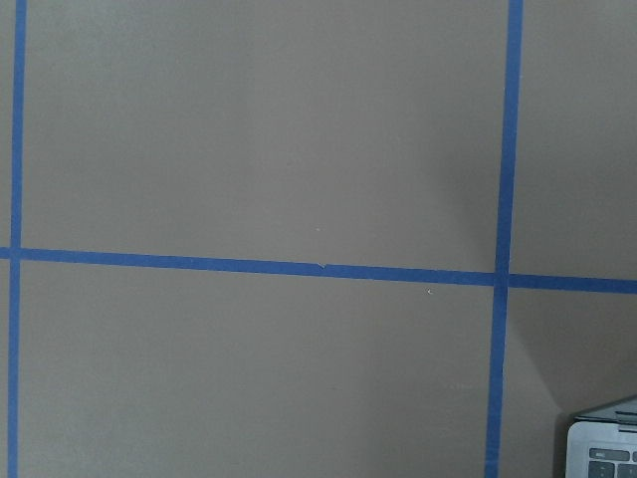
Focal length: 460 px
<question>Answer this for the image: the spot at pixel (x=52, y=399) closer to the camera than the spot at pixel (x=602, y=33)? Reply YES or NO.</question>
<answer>NO</answer>
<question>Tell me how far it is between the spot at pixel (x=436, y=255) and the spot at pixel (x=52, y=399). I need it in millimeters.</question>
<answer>347 millimeters</answer>
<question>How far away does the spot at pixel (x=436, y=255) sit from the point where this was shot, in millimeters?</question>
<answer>349 millimeters</answer>
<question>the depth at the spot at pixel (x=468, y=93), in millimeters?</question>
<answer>343 millimeters</answer>
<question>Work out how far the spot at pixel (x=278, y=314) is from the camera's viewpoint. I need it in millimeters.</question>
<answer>368 millimeters</answer>
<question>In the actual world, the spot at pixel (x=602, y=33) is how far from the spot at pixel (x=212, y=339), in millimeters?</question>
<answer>372 millimeters</answer>
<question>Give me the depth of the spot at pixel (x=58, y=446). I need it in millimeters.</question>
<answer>399 millimeters</answer>
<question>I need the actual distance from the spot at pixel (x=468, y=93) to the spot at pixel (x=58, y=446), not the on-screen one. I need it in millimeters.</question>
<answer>447 millimeters</answer>
